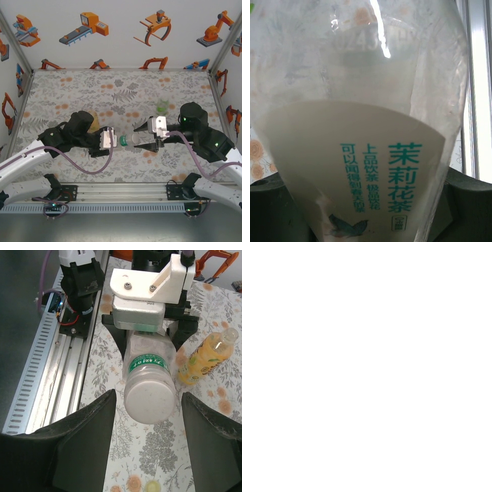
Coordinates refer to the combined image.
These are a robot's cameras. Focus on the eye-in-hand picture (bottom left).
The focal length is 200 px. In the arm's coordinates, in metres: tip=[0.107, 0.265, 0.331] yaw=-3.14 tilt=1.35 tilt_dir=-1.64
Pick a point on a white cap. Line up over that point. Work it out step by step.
White cap: pixel (149, 401)
Spot straight below the gripper: (148, 395)
Offset right in the picture ≈ 0.000 m
Offset up in the picture ≈ -0.005 m
Picture right, in the arm's axes = (cos(yaw), sin(yaw)) = (cos(-3.14), sin(-3.14)) = (-1.000, -0.002)
Picture up, in the arm's axes = (-sin(yaw), cos(yaw)) = (0.002, -1.000)
Move = offset right × picture right + offset up × picture up = 0.000 × (-1.000, -0.002) + (-0.005) × (0.002, -1.000) = (0.000, 0.005) m
New position = tip + move = (0.107, 0.265) + (0.000, 0.005) = (0.107, 0.270) m
Distance to move = √(0.000² + 0.005²) = 0.005 m
Already lined up (within 0.02 m)? 0.005 < 0.02, so yes
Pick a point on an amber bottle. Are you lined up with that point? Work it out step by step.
Amber bottle: pixel (207, 357)
Spot straight below the gripper: (148, 395)
Offset right in the picture ≈ 0.175 m
Offset up in the picture ≈ 0.161 m
Picture right, in the arm's axes = (cos(yaw), sin(yaw)) = (cos(-3.14), sin(-3.14)) = (-1.000, -0.002)
Picture up, in the arm's axes = (-sin(yaw), cos(yaw)) = (0.002, -1.000)
Move = offset right × picture right + offset up × picture up = 0.175 × (-1.000, -0.002) + 0.161 × (0.002, -1.000) = (-0.175, -0.161) m
New position = tip + move = (0.107, 0.265) + (-0.175, -0.161) = (-0.068, 0.104) m
Distance to move = √((-0.175)² + (-0.161)²) = 0.238 m
Lined up (within 0.02 m)? 0.238 ≥ 0.02, so no
